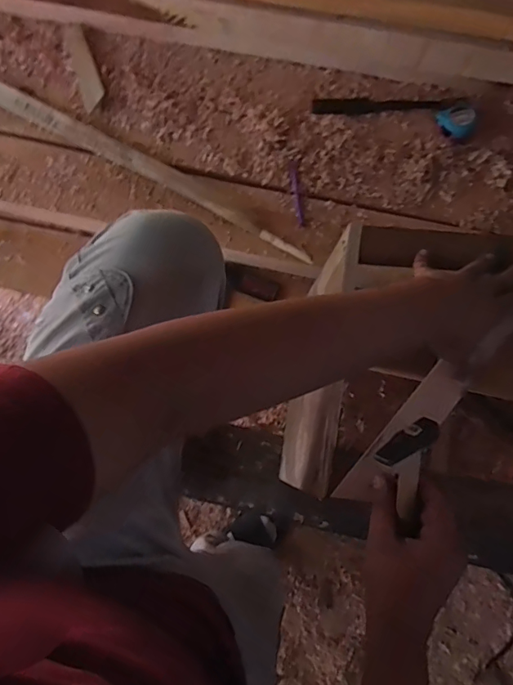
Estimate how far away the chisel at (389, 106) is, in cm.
86.0
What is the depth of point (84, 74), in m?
0.87
